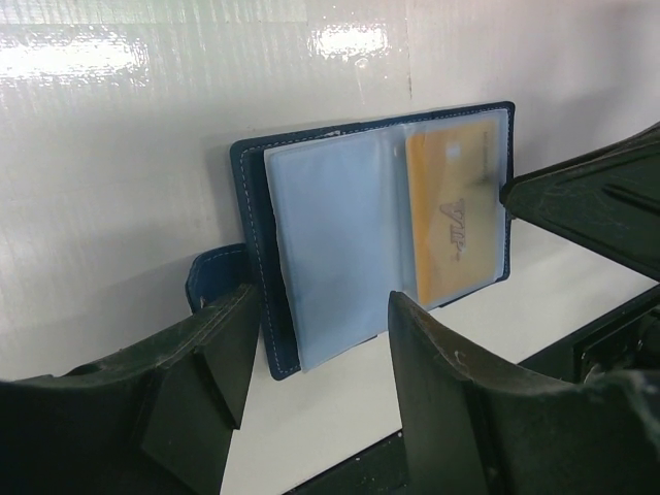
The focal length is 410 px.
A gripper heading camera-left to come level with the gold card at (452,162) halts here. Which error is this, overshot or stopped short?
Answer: overshot
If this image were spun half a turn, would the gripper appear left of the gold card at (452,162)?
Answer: no
